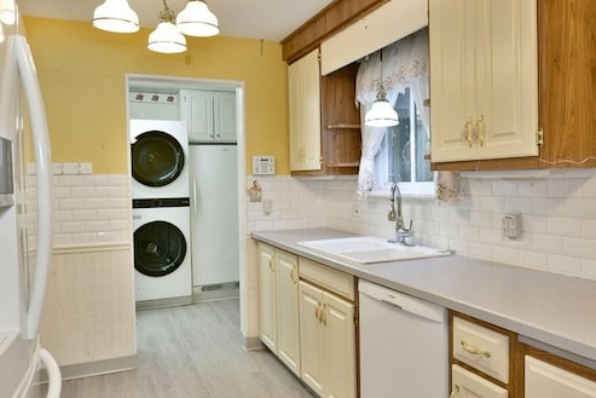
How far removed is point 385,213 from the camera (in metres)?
2.91

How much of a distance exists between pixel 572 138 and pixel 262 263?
241 cm

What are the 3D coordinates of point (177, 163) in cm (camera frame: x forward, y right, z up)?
(468, -125, 36)

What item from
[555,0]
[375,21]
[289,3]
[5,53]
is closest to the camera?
[5,53]

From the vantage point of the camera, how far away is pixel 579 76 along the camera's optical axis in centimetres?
148

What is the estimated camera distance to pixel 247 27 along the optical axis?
3281 millimetres

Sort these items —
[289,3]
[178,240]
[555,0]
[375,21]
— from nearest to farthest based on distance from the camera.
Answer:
[555,0]
[375,21]
[289,3]
[178,240]

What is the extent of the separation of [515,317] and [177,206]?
395 cm

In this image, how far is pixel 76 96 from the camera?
3.13 metres

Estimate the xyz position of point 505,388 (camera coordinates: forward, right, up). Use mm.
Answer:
(1313, 616, -561)

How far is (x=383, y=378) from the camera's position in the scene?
192cm

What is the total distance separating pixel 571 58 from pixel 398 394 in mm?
1417

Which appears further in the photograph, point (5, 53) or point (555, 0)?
point (555, 0)

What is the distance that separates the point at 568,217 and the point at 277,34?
100 inches

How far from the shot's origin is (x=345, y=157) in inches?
124

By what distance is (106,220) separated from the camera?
3.21m

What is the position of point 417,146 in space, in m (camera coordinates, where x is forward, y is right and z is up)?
(2.68, 0.73, 0.32)

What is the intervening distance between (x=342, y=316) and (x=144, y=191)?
3.03m

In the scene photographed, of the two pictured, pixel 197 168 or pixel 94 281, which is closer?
pixel 94 281

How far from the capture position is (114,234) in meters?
3.24

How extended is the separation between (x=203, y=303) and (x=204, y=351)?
1363 millimetres

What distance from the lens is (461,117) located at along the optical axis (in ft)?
5.95

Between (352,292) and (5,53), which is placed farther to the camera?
(352,292)
